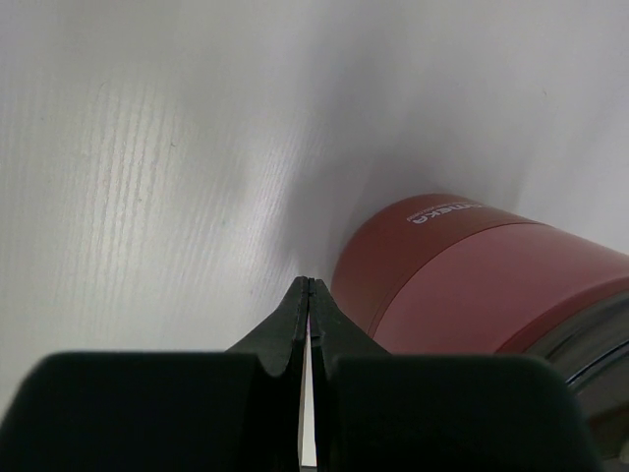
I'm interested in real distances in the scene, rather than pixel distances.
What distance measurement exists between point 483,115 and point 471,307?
17.5 cm

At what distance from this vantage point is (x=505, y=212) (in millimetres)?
218

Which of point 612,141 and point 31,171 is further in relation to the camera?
point 612,141

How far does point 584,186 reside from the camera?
30.8 centimetres

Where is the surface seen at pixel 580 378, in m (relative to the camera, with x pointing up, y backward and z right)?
(-0.041, -0.113, 0.079)

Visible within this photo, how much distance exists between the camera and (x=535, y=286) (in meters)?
0.14

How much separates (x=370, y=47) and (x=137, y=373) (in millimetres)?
250

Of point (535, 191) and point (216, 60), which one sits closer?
point (216, 60)

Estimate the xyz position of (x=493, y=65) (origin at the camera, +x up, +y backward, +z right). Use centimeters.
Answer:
(11.9, -26.0, 12.2)

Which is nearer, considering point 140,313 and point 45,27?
point 45,27

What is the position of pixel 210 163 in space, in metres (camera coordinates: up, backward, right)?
(0.048, -0.240, -0.066)

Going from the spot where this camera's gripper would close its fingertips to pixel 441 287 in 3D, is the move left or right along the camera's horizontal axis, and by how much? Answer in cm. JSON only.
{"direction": "right", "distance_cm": 5.7}

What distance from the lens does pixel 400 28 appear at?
0.24 meters

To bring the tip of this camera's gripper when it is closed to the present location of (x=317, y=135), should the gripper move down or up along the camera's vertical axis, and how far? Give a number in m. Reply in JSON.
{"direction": "up", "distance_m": 0.087}

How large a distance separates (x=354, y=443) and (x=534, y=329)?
117 mm

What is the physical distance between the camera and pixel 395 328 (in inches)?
7.09

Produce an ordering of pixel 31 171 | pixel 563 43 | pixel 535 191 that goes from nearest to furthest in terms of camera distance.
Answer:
1. pixel 31 171
2. pixel 563 43
3. pixel 535 191

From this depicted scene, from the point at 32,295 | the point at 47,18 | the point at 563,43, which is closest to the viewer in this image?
the point at 47,18

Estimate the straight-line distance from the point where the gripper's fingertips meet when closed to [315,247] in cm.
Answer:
12.5

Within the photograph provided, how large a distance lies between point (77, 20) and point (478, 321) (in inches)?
9.70

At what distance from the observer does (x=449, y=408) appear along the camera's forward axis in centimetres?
3.1

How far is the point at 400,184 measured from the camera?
27.2 centimetres

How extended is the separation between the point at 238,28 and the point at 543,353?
22.1 centimetres

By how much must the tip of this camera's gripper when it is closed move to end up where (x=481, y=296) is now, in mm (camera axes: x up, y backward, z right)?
(-3, -1, 67)

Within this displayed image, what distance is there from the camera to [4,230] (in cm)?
22.6

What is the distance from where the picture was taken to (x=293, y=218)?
26.3 centimetres

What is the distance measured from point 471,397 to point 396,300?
16.0 cm
